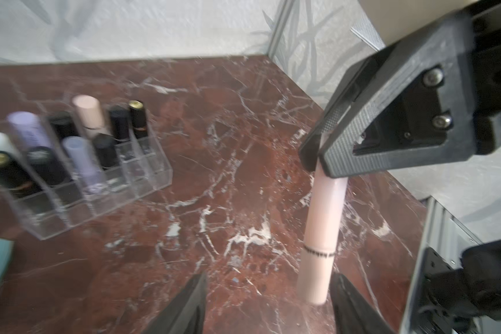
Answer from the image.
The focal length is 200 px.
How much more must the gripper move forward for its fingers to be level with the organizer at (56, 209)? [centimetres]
12.0 cm
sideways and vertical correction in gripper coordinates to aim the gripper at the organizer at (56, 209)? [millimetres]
left by 243 mm; down by 48 mm
